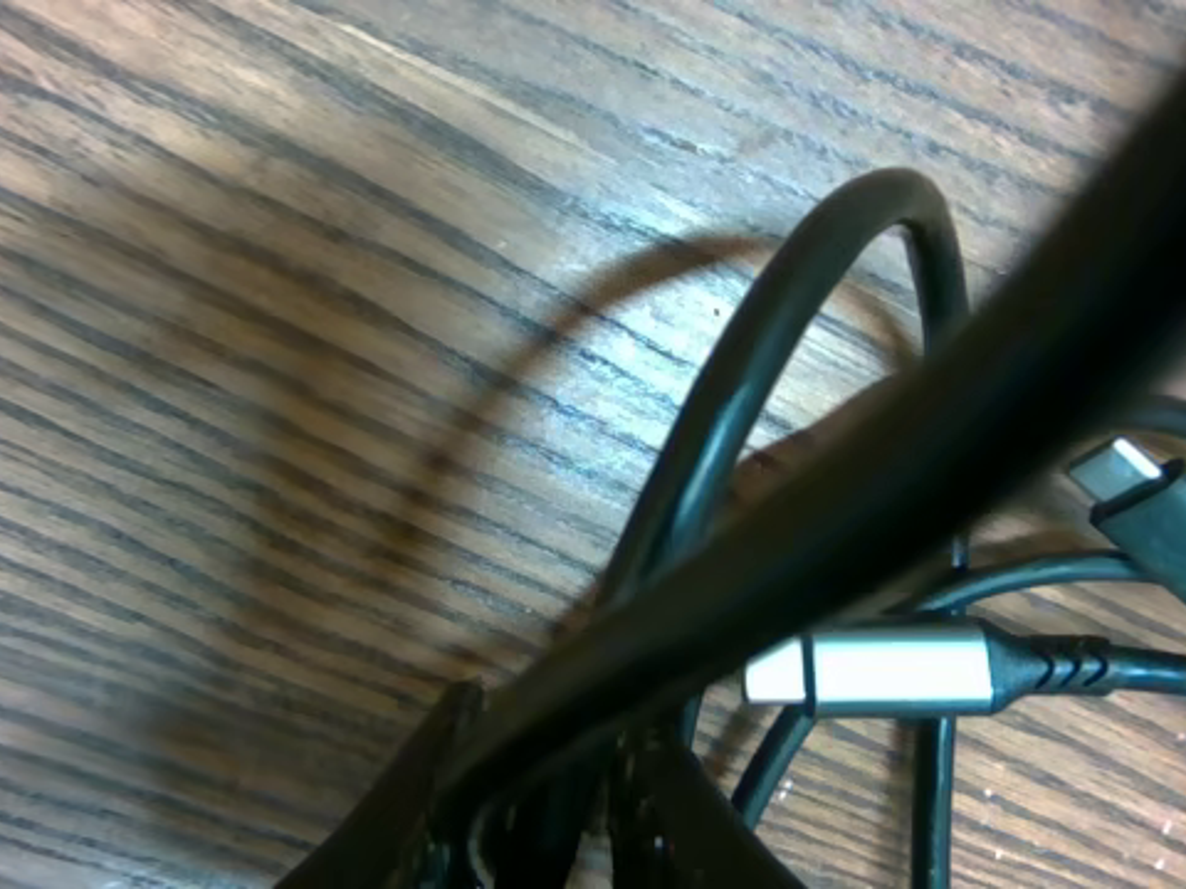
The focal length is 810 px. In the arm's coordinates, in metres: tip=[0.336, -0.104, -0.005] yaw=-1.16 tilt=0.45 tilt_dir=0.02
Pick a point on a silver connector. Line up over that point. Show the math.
Silver connector: pixel (893, 670)
Where the gripper would land: (550, 730)
Offset right in the picture ≈ 0.040 m
Offset up in the picture ≈ 0.007 m
Picture right, in the arm's axes = (cos(yaw), sin(yaw)) = (cos(-1.16), sin(-1.16)) = (0.399, -0.917)
Picture up, in the arm's axes = (-sin(yaw), cos(yaw)) = (0.917, 0.399)
Move = offset right × picture right + offset up × picture up = 0.040 × (0.399, -0.917) + 0.007 × (0.917, 0.399) = (0.022, -0.034) m
New position = tip + move = (0.336, -0.104) + (0.022, -0.034) = (0.358, -0.138) m
Distance to move = √(0.022² + (-0.034)²) = 0.040 m
Lined up already (within 0.02 m)? 0.040 ≥ 0.02, so no
